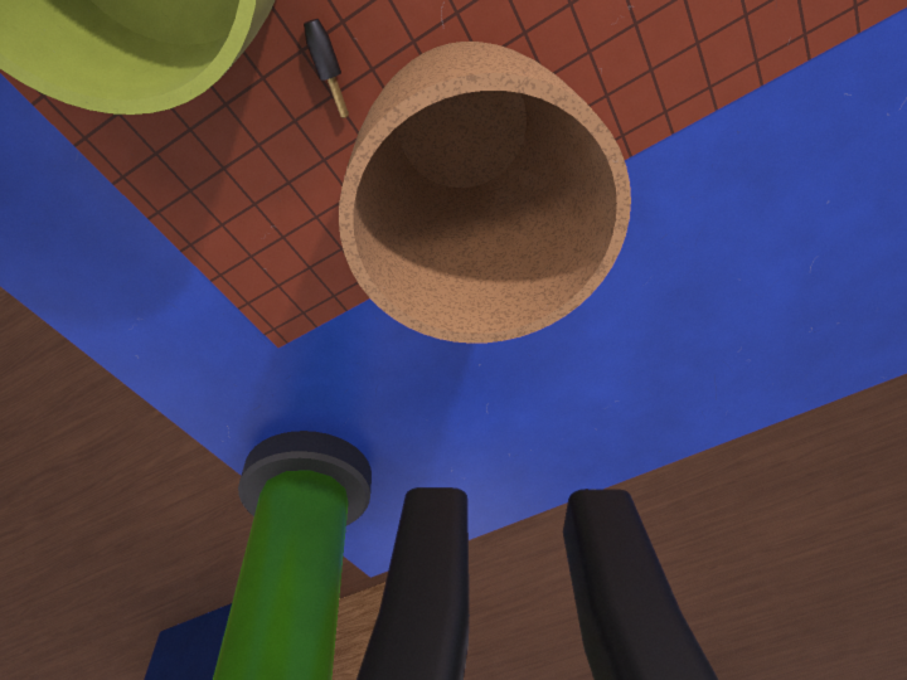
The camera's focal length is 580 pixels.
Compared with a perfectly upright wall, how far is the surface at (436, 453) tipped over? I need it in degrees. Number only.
90
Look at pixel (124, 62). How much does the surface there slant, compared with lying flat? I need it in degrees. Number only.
87
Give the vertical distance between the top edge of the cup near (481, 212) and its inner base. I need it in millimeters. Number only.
104
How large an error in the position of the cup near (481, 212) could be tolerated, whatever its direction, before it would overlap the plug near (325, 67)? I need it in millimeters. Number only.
17
